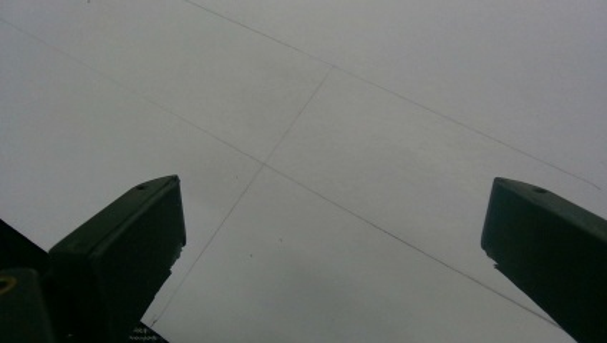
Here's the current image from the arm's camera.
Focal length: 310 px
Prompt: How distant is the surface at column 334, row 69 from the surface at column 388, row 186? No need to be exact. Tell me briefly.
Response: Around 10 centimetres, point to point.

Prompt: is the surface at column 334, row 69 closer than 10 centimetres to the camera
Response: no

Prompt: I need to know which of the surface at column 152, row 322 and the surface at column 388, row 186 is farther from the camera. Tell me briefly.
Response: The surface at column 388, row 186 is the more distant one.

